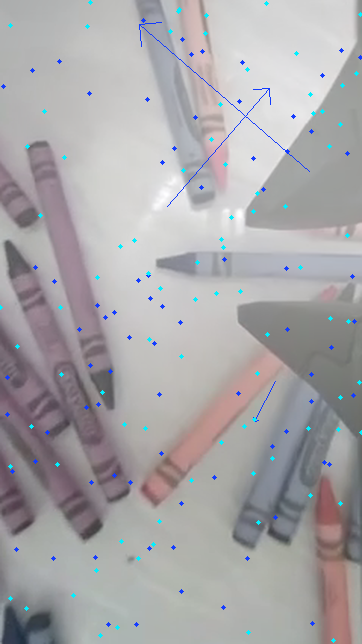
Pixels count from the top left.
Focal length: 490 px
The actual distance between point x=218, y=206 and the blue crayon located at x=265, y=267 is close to 3 cm.
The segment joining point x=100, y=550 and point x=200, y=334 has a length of 8 cm.
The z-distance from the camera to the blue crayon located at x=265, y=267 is 17 cm.
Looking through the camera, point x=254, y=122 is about 18 cm away.
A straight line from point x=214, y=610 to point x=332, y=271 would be 12 cm long.
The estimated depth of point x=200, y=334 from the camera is 17 cm.
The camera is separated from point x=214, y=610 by 16 cm.
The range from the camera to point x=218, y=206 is 17 cm.
